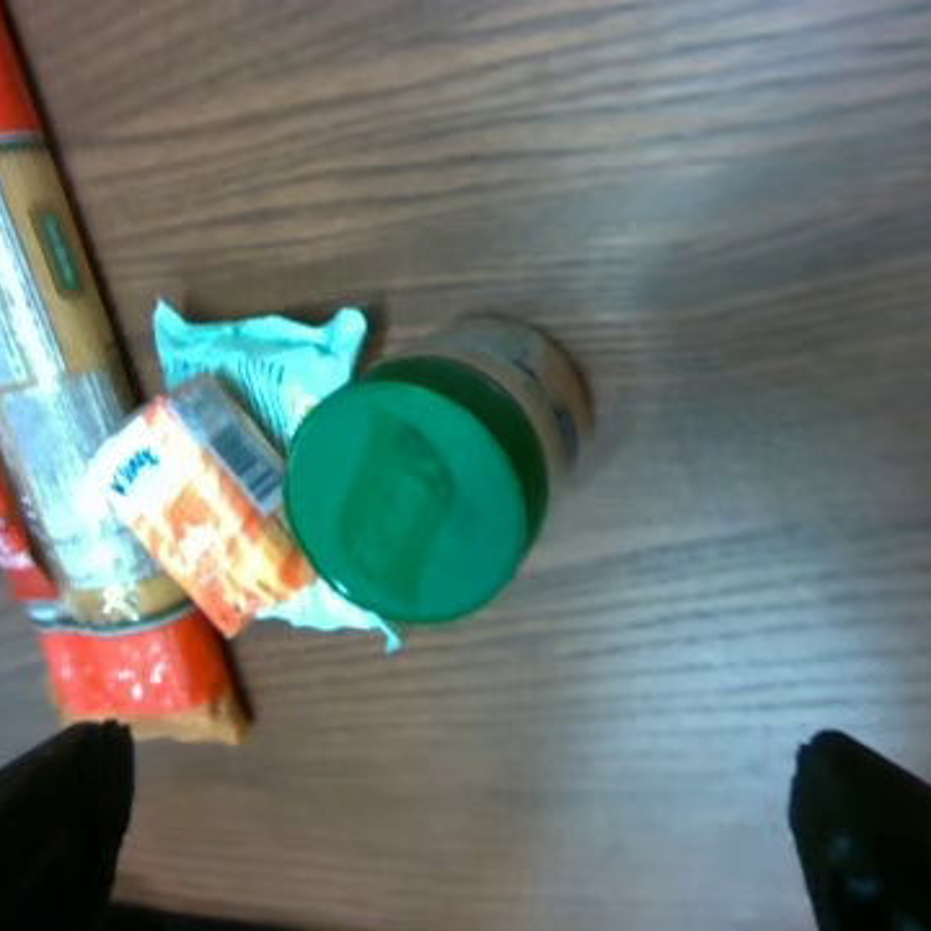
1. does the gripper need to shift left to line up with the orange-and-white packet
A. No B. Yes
B
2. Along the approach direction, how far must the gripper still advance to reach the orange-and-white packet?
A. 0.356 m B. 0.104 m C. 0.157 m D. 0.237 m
C
